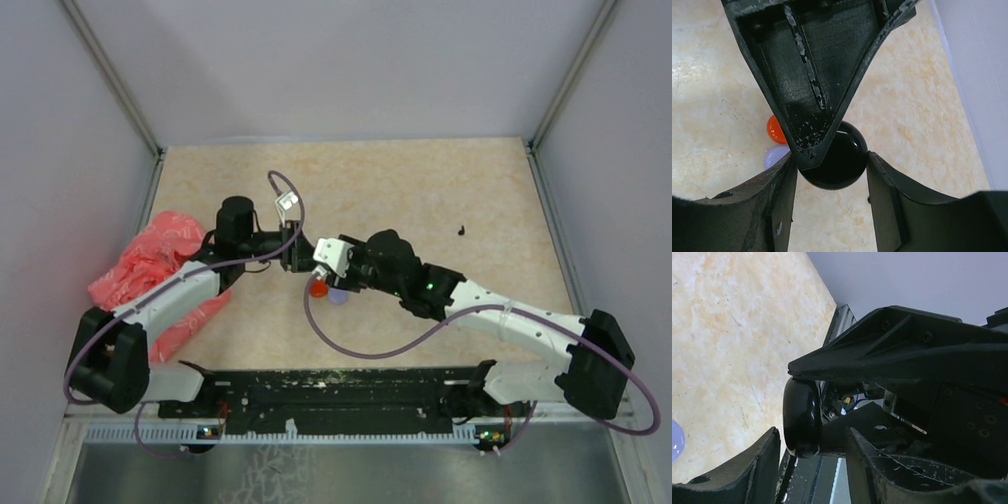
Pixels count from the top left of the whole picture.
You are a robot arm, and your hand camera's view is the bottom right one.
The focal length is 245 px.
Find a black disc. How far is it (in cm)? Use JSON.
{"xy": [801, 417], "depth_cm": 12.1}
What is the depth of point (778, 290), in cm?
48.1
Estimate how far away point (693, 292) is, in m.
0.322
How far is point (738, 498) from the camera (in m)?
0.073
